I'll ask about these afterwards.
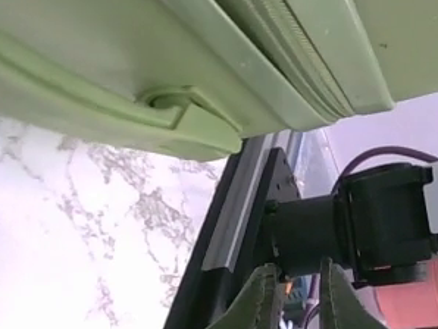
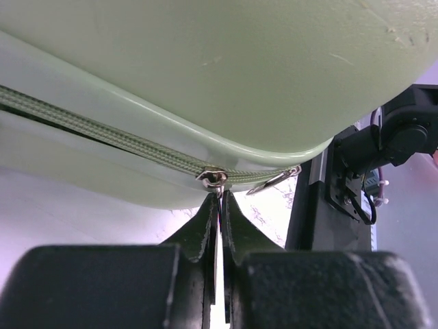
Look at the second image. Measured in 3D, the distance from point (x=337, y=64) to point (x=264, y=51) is 1 inch.
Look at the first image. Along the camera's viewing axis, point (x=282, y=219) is 18 inches out.
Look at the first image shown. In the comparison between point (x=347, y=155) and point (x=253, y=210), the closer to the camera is point (x=253, y=210).
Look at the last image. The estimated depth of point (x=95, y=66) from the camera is 3 inches.
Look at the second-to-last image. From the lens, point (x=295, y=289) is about 19 inches away.
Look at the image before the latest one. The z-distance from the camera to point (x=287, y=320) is 19 inches.
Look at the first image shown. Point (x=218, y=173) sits 17 inches from the camera.
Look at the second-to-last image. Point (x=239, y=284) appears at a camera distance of 16 inches.
